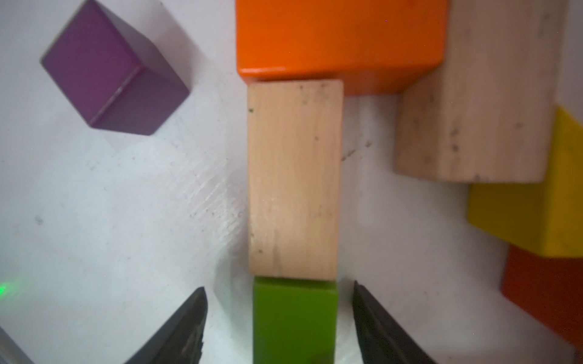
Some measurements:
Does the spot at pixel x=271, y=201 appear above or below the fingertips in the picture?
above
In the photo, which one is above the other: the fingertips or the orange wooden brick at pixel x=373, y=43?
the orange wooden brick at pixel x=373, y=43
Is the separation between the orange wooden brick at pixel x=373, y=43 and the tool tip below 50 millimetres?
no
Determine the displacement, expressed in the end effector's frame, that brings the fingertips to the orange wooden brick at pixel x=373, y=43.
right: 25 millimetres, then up: 95 millimetres, then forward: 6 millimetres
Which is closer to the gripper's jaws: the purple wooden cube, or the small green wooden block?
the small green wooden block
